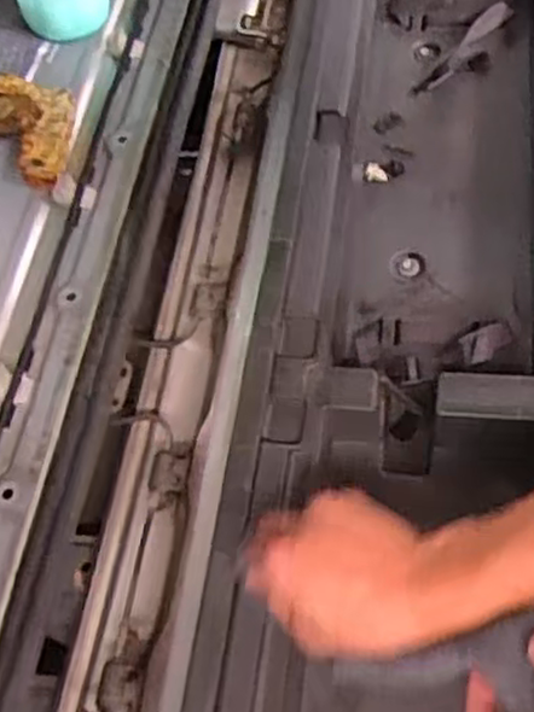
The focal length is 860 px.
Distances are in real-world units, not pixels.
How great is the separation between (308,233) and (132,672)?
34.8 centimetres

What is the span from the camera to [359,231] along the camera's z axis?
71.4cm

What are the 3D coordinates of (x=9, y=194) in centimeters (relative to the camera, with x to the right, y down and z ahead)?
(-21.5, -13.5, 72.0)

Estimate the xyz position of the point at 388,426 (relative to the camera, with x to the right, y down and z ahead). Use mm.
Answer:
(91, 53, 640)

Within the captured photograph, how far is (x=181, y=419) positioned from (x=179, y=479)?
7.2 centimetres

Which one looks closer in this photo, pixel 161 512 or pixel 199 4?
pixel 161 512

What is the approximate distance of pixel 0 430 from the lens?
0.63 meters

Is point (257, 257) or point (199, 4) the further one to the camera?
point (199, 4)

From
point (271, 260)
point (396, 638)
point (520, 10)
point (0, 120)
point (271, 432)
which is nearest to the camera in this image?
point (396, 638)

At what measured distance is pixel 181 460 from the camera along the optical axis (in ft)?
2.06

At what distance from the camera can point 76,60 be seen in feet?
2.62

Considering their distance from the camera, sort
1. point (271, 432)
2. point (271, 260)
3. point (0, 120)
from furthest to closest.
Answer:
point (0, 120)
point (271, 260)
point (271, 432)

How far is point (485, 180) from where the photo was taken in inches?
28.87

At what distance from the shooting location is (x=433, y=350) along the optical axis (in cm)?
67.6

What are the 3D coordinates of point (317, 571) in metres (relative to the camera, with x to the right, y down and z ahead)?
(0.027, 0.116, 0.467)

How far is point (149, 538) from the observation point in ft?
2.07

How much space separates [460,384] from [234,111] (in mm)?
373

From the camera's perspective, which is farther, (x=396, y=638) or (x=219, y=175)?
(x=219, y=175)

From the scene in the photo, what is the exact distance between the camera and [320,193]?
28.26 inches

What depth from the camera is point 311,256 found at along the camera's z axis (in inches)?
26.93

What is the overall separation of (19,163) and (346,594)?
466 millimetres

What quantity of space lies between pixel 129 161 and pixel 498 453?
15.49 inches

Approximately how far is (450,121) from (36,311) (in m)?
0.41
